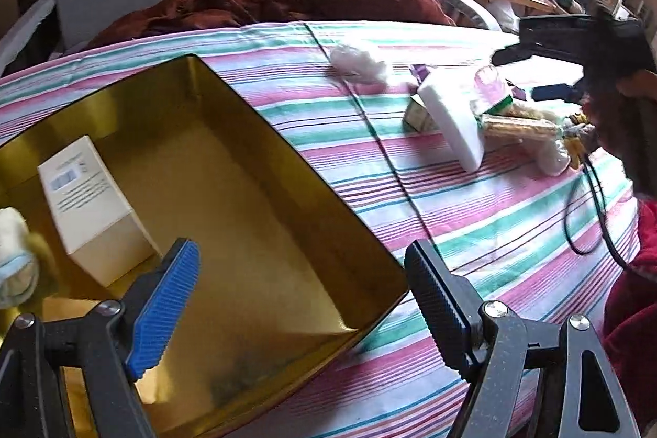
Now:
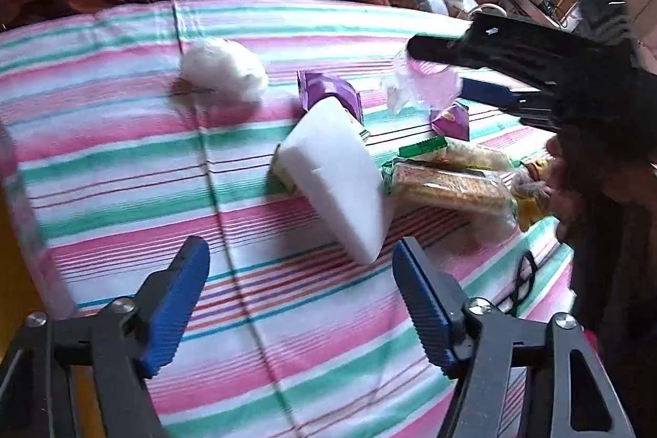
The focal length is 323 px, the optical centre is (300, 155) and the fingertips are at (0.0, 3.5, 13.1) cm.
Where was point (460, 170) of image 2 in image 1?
[524, 118]
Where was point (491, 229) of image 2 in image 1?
[550, 161]
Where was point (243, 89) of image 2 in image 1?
[376, 73]
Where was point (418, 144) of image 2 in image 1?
[494, 105]
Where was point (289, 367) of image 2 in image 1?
[438, 229]
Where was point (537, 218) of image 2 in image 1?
[582, 153]
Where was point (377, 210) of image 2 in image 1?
[478, 138]
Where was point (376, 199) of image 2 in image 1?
[477, 131]
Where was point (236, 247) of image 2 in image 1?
[392, 158]
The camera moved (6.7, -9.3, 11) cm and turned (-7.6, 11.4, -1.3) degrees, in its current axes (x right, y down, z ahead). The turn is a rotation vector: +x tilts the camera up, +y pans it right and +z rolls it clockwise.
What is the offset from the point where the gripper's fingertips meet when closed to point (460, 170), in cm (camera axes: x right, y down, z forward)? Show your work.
Match in image 1: (524, 118)
Lens distortion: too large to triangulate
Estimated depth ≈ 23.4 cm
Right of the camera ≈ 12.7 cm
Down from the camera ≈ 1.2 cm
From the fingertips = (right, down, depth) − fingertips = (12.7, 1.2, 23.4) − (0.0, 3.5, 13.1) = (12.7, -2.3, 10.3) cm
Between the fingers? no
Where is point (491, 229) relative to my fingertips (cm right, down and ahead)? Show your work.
Match in image 1: (550, 161)
Lens distortion: too large to triangulate
Estimated depth ≈ 22.9 cm
Right of the camera ≈ 15.9 cm
Down from the camera ≈ 6.2 cm
From the fingertips = (right, down, depth) − fingertips = (15.9, 6.2, 22.9) − (0.0, 3.5, 13.1) = (15.9, 2.7, 9.8) cm
Between the fingers? no
